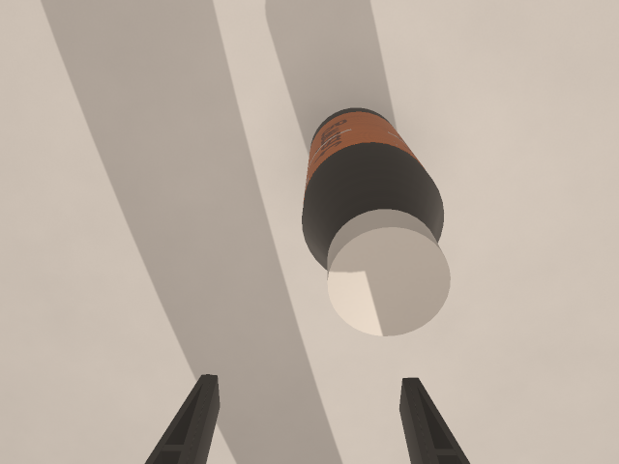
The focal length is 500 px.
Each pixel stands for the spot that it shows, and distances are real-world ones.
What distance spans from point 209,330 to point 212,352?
1.6cm

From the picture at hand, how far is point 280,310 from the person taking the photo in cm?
29.2

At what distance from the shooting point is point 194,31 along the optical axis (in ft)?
0.78

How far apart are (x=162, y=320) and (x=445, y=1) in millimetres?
229

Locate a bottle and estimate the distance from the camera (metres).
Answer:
(378, 239), 0.117 metres

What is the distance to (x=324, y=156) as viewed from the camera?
0.576 ft

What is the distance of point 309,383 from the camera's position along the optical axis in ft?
1.02

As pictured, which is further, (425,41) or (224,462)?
(224,462)

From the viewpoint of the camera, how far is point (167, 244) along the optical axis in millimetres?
278

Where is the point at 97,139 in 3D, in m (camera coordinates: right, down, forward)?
(-0.110, -0.048, 0.257)

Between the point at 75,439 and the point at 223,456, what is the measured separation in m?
0.10

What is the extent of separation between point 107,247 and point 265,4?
0.16 metres

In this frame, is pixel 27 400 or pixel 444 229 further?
pixel 27 400

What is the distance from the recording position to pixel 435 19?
232 millimetres

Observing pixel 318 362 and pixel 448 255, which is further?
pixel 318 362

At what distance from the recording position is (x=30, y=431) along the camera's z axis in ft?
1.09

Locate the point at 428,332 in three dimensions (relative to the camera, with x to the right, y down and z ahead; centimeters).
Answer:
(7.1, 5.9, 29.4)

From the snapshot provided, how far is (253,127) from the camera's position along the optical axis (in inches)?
9.94
